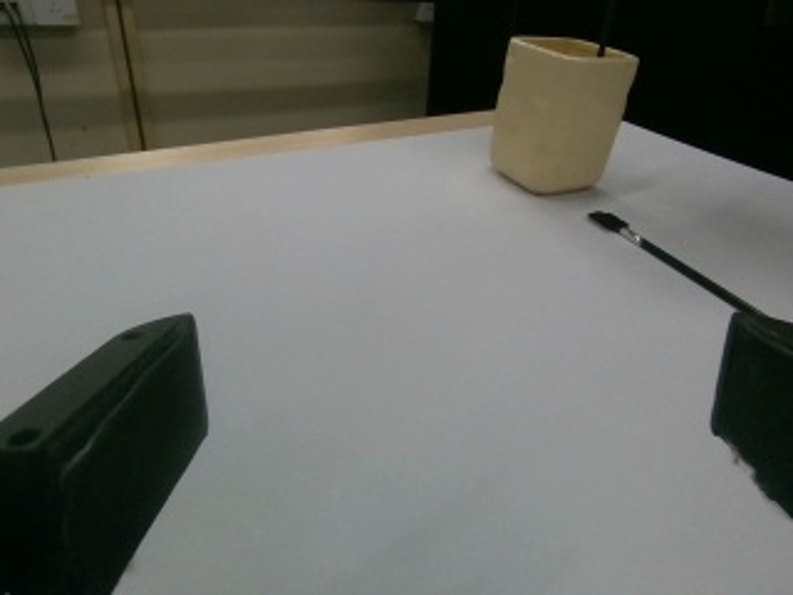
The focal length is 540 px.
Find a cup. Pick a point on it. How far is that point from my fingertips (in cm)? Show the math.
Where the fingertips would meet: pixel (450, 333), depth ≈ 11.4 cm
Cup: pixel (566, 88), depth ≈ 40.0 cm
Forward = object depth - fingertip depth = 40.0 - 11.4 = 28.6 cm
Right of the fingertips ≈ 11.1 cm
Down from the fingertips ≈ -16.4 cm
Straight-line distance = sqrt(forward^2 + right^2 + down^2) = sqrt(28.6^2 + 11.1^2 + (-16.4)^2) = 34.8 cm
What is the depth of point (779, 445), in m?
0.078
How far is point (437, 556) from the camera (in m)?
0.184
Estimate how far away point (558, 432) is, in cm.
23.7
